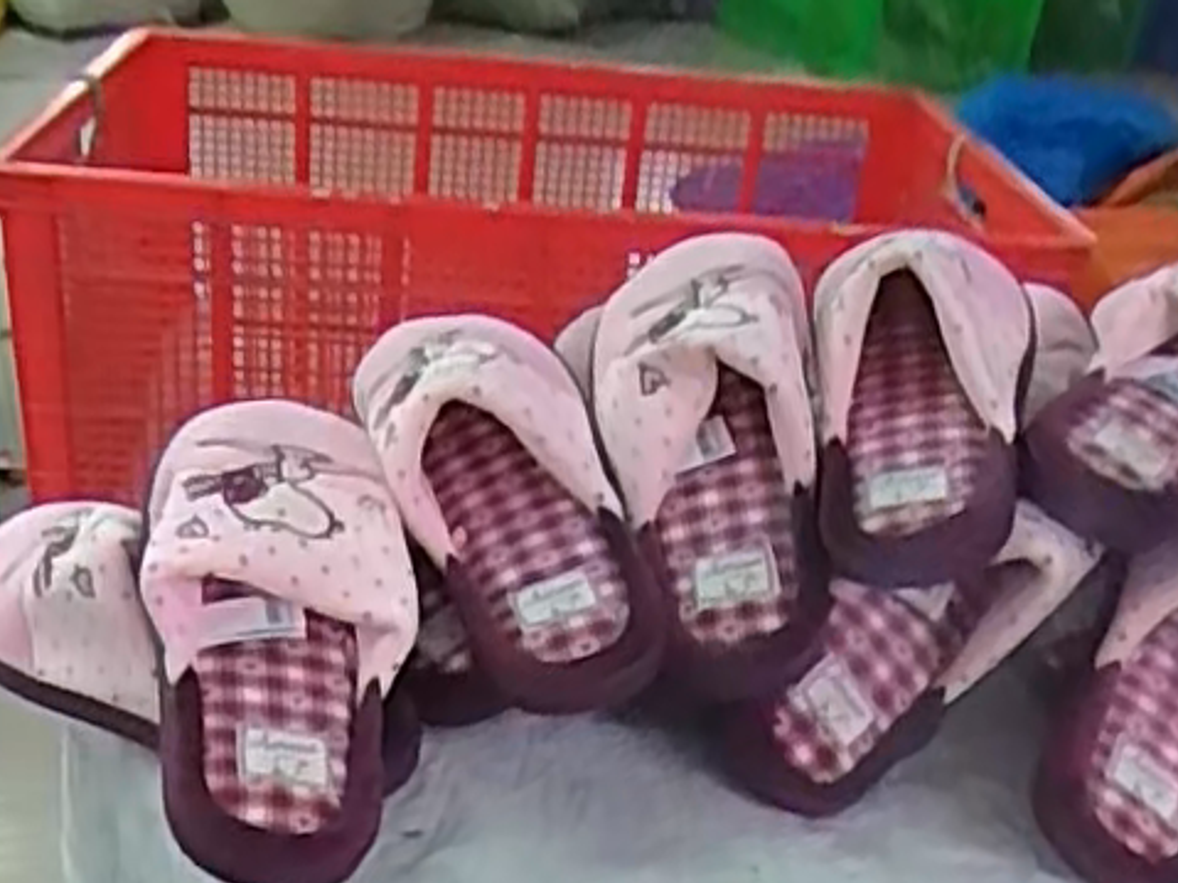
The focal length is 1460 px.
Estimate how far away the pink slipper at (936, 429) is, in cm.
62.8
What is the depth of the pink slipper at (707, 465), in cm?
64.0
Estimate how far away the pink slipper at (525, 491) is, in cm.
63.3
